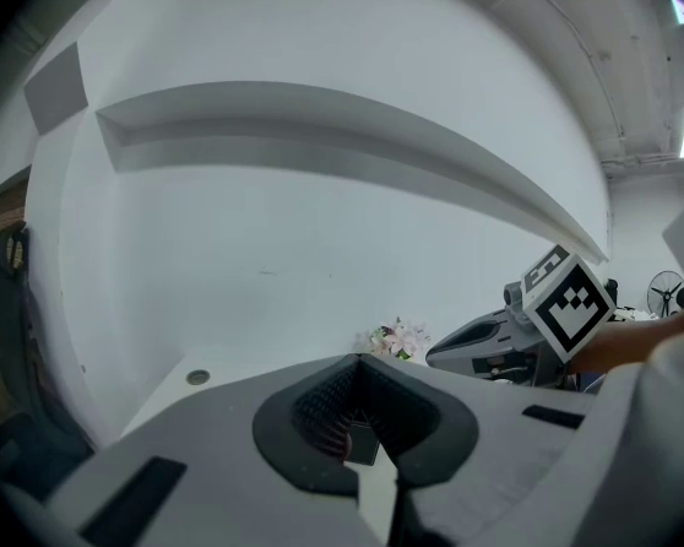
In this photo, of point (280, 339) and point (407, 123), the one closer to the camera is point (407, 123).
Point (466, 191) is at a depth of 0.56 metres.
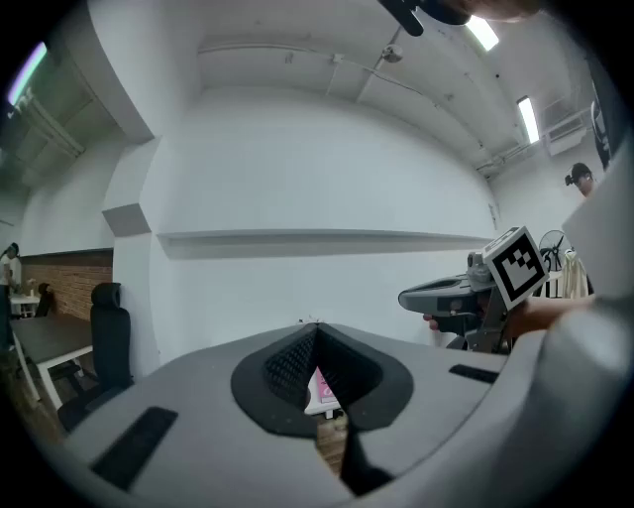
In this photo, of point (342, 248) and point (249, 190), the one closer to the camera is point (249, 190).
Point (381, 148) is at a depth of 1.12 metres.
